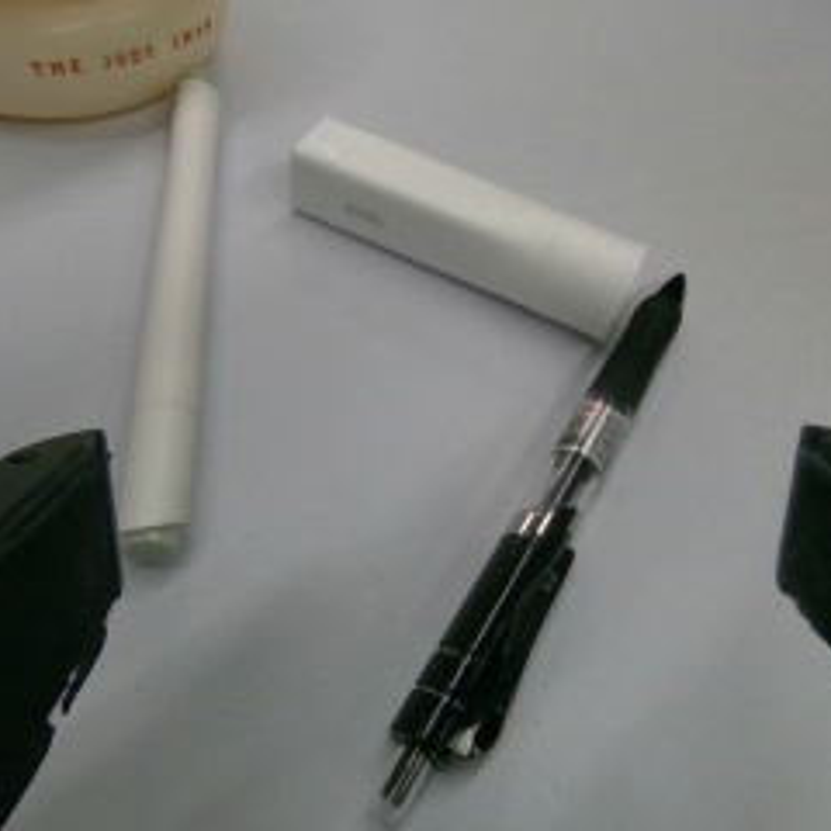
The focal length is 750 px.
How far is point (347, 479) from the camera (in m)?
0.157
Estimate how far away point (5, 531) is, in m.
0.070
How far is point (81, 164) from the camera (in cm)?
20.1
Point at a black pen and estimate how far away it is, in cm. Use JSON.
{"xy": [545, 548], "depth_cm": 14.5}
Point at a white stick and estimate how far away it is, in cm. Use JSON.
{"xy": [167, 327], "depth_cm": 16.6}
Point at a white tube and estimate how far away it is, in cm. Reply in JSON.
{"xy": [469, 223], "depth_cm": 17.9}
